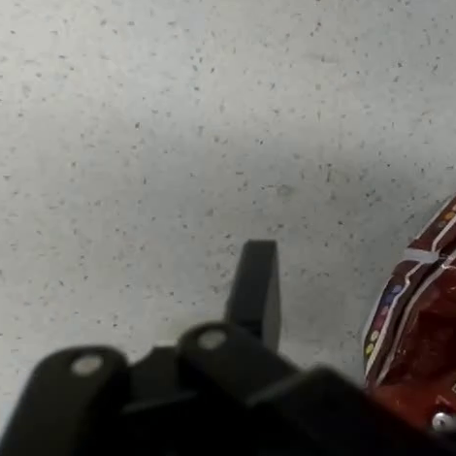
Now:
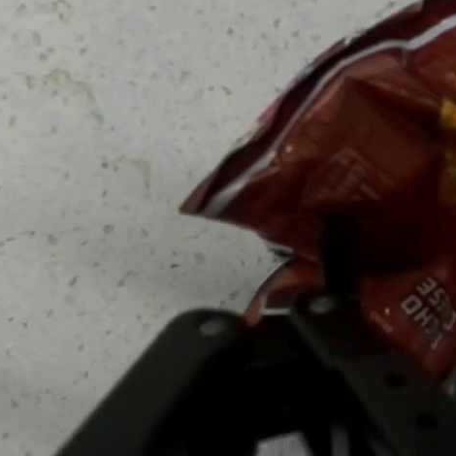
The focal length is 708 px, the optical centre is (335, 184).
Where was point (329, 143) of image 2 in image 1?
[415, 341]
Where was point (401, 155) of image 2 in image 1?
[452, 334]
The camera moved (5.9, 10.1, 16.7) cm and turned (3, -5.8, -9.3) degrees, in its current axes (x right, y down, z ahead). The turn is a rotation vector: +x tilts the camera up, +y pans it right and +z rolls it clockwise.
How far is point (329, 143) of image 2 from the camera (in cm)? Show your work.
Match in image 1: (415, 341)
Lens distortion: small
Corrected for the turn = (415, 341) rotated by (-3, 5.8, 9.3) degrees = (460, 400)
Disparity in y = 400 − 143 = 257 px
Pixels from centre = 400 − 184 = 216 px
Depth = (focal length × move down − pixels from centre × move ahead) / disparity = (708 × 10.1 − 216 × 16.7) / 257 = (7150.8 − 3607.2) / 257 = 3543.6 / 257 = 13.8 cm
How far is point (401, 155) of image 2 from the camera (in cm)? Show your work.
Match in image 1: (452, 334)
Lens distortion: small
Corrected for the turn = (452, 334) rotated by (-3, 5.8, 9.3) degrees = (499, 400)
Disparity in y = 400 − 155 = 245 px
Pixels from centre = 400 − 184 = 216 px
Depth = (focal length × move down − pixels from centre × move ahead) / disparity = (708 × 10.1 − 216 × 16.7) / 245 = (7150.8 − 3607.2) / 245 = 3543.6 / 245 = 14.5 cm
